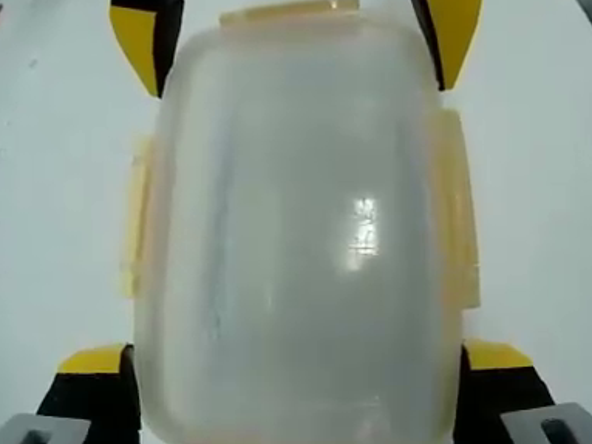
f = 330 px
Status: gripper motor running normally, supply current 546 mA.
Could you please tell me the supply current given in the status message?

546 mA

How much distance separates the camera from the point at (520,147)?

roughly 15.7 cm

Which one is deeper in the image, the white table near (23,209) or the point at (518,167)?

the white table near (23,209)

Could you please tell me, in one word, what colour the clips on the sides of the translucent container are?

Yellow

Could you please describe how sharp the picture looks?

Somewhat soft and blurry

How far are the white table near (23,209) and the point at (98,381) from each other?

roughly 26.2 cm

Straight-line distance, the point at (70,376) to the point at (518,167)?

roughly 22.3 cm

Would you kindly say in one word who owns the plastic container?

Unknown

